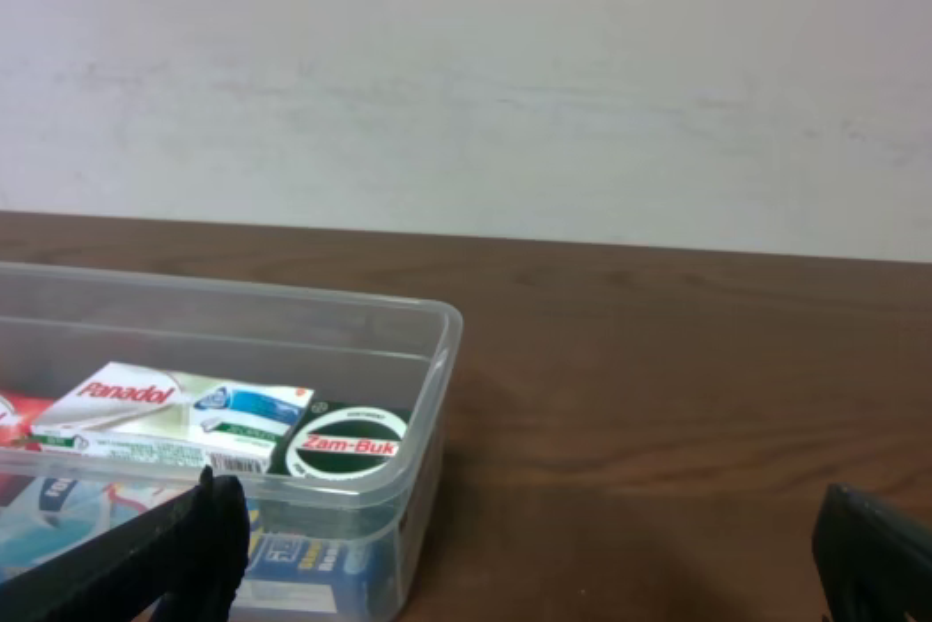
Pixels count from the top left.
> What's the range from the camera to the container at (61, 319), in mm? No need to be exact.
~320 millimetres
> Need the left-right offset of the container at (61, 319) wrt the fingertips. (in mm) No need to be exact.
265 millimetres to the left
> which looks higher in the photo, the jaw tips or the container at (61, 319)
the container at (61, 319)
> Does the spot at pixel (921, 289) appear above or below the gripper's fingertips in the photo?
above
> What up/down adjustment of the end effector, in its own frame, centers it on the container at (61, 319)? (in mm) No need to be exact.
64 millimetres down
